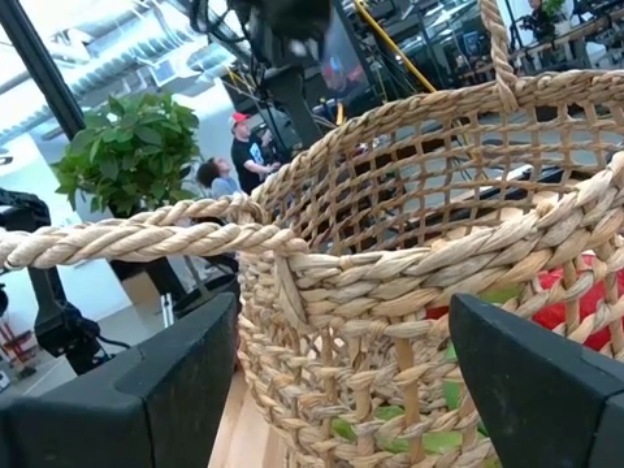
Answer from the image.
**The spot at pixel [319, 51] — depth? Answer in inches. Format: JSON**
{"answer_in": 16.6}

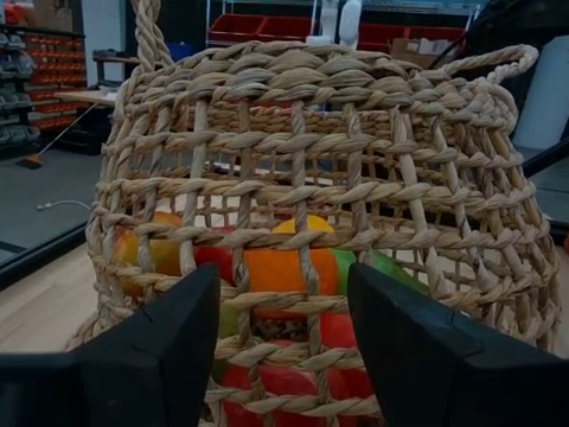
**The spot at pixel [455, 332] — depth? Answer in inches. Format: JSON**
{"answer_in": 2.7}

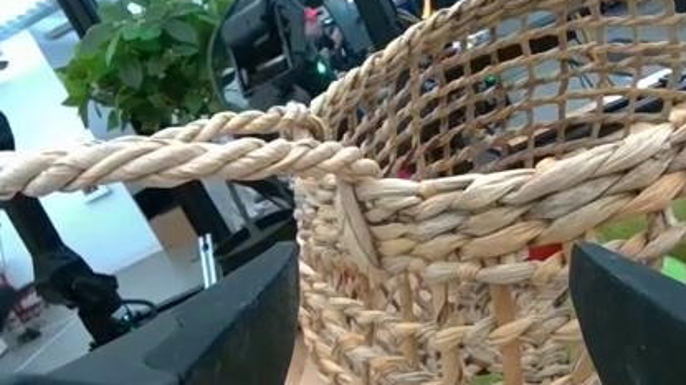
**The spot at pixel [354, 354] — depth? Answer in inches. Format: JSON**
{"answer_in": 8.4}

